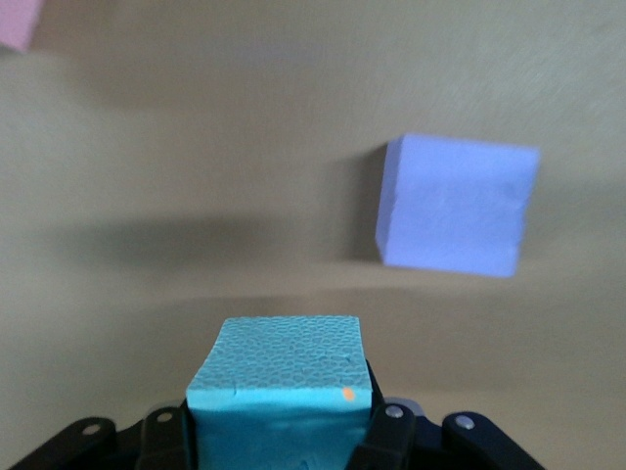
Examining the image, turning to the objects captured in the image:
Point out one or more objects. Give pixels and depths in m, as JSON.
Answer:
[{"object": "small matte teal-blue cube", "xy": [282, 377], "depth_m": 0.120}]

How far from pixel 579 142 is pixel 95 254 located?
0.307m

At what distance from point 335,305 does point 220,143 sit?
0.406ft

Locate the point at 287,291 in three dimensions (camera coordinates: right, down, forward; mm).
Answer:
(-18, 35, 245)

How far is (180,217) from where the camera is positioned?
0.789ft

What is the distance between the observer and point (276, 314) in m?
0.249

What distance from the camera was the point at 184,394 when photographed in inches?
10.45

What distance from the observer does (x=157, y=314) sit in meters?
0.255

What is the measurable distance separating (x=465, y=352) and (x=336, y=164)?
146mm

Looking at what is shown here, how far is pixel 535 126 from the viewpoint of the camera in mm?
216

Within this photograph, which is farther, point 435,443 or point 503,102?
point 503,102

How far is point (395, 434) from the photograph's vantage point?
0.100 metres

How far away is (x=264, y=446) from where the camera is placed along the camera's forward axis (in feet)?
0.383

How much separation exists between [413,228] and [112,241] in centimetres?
19.3

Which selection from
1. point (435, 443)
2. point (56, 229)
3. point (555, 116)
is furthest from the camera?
point (56, 229)

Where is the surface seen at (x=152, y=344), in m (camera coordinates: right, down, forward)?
(-0.112, 0.074, 0.259)

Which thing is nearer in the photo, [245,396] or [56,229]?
[245,396]

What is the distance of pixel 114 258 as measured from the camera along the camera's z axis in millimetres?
249
